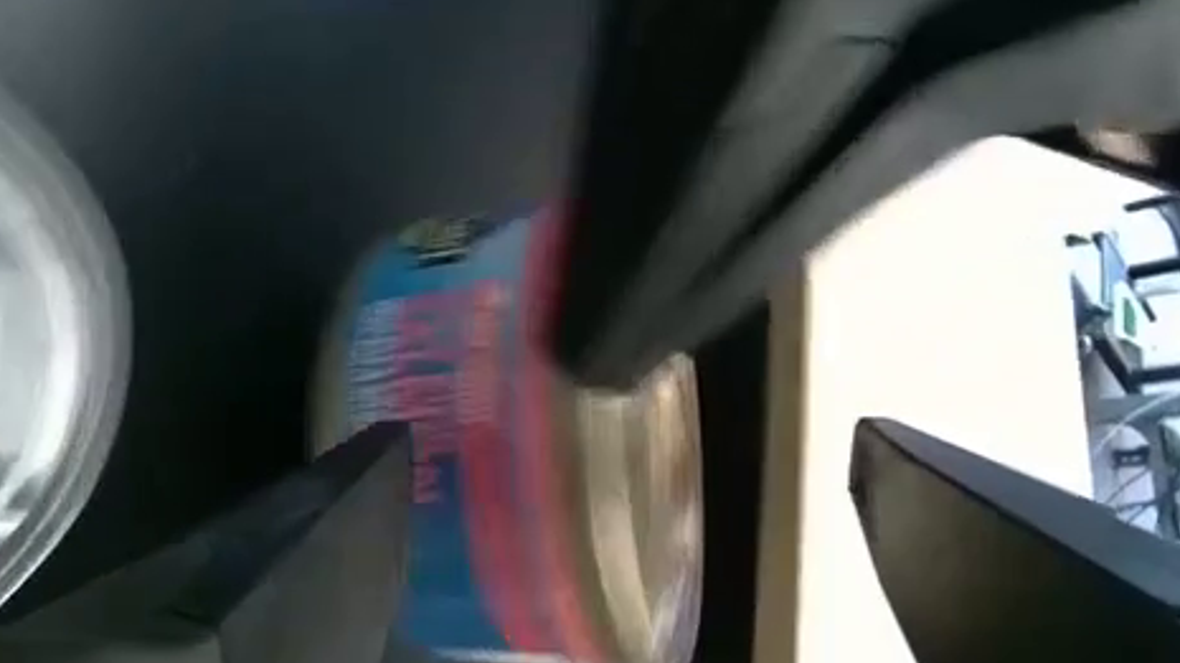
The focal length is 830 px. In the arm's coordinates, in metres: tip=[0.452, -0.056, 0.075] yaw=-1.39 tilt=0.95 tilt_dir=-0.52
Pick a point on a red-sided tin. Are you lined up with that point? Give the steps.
Red-sided tin: at (511, 463)
Going straight down, the gripper lands at: (622, 457)
Error right in the image ≈ -0.010 m
Error up in the image ≈ 0.000 m
Image right, in the arm's axes = (cos(yaw), sin(yaw)) = (cos(-1.39), sin(-1.39)) = (0.180, -0.984)
Image up, in the arm's axes = (-sin(yaw), cos(yaw)) = (0.984, 0.180)
Move = error right × image right + error up × image up = -0.010 × (0.180, -0.984) + 0.000 × (0.984, 0.180) = (-0.002, 0.010) m
Goal = tip + move = (0.452, -0.056) + (-0.002, 0.010) = (0.450, -0.046) m
Distance to move = √((-0.002)² + 0.010²) = 0.010 m
Lined up (within 0.02 m)? 0.010 < 0.02, so yes
